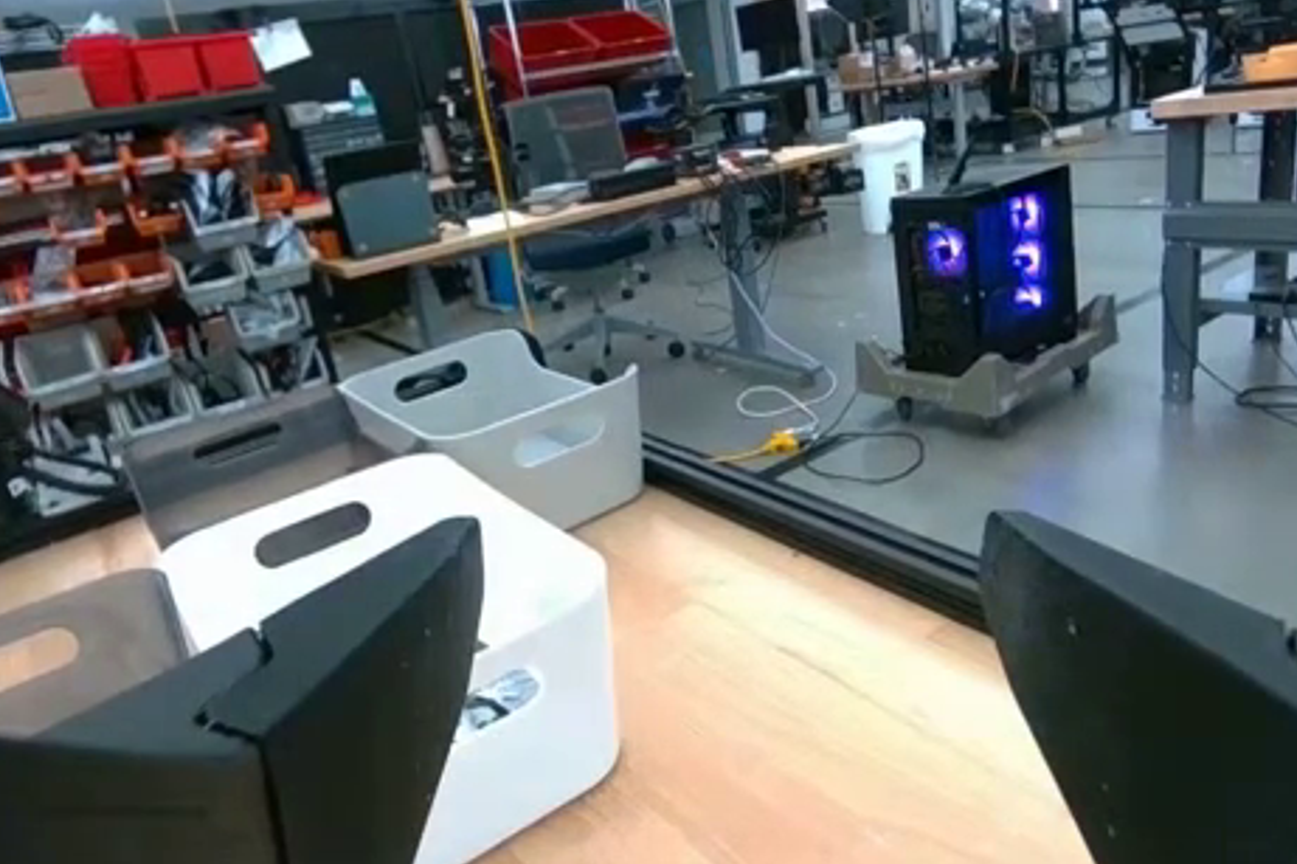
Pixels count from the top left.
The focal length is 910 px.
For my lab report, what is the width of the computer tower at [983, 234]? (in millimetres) 538 mm
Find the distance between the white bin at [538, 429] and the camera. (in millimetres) 519 mm
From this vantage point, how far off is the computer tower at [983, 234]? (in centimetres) 246 cm
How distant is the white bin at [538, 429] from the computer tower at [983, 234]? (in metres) 2.22 m
